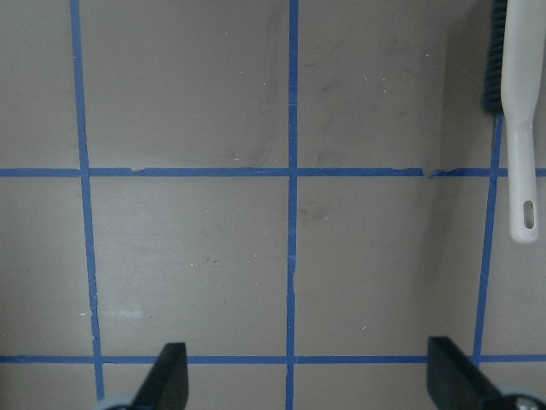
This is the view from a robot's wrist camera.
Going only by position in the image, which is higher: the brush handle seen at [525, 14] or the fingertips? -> The brush handle seen at [525, 14].
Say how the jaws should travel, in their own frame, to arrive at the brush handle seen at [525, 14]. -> Right by 23.2 centimetres / up by 22.1 centimetres / forward by 25.2 centimetres.
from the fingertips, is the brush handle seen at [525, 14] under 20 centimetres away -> No.
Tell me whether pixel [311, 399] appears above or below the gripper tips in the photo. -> Below.
